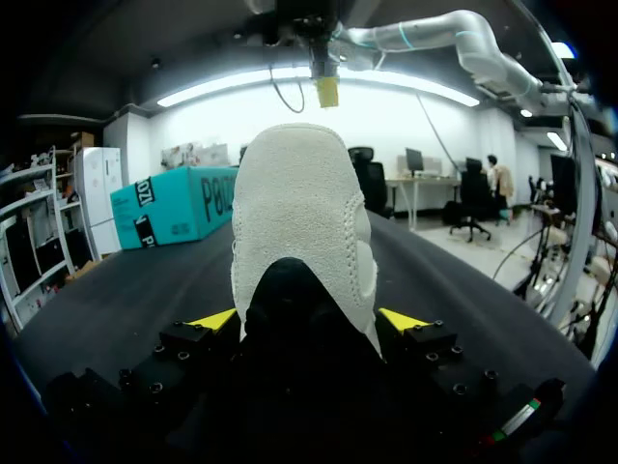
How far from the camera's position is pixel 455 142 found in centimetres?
305.0

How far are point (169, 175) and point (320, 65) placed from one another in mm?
355

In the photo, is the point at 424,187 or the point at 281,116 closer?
the point at 281,116

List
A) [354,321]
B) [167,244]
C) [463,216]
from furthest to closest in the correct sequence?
1. [463,216]
2. [167,244]
3. [354,321]

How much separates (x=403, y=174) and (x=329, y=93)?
340.7 centimetres

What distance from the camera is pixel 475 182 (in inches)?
89.31

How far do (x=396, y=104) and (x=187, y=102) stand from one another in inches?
144.01

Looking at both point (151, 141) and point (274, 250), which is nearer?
point (274, 250)

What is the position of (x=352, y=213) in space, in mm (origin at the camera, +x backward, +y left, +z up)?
(-92, -19, 11)

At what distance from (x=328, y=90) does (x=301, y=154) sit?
0.137m

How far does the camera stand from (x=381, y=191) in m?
1.942

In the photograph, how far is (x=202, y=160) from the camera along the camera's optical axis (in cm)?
253.3

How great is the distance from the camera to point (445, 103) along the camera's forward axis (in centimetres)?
279.8

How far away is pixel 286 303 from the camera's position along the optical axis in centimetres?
8.3

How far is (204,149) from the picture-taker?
2.483 m

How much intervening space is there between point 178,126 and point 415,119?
4.216 meters

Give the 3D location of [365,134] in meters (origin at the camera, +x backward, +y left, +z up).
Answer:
(-2.930, -0.886, 1.675)

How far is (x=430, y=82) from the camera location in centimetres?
220.4

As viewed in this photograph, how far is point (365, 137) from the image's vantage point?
2944 mm

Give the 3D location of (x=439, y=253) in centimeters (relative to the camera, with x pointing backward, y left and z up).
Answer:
(-22.5, -16.6, -2.0)

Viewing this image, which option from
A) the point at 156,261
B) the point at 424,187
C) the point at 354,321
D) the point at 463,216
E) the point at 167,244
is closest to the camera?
the point at 354,321

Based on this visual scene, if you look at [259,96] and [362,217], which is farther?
[259,96]

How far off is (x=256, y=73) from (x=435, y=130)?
3.286m
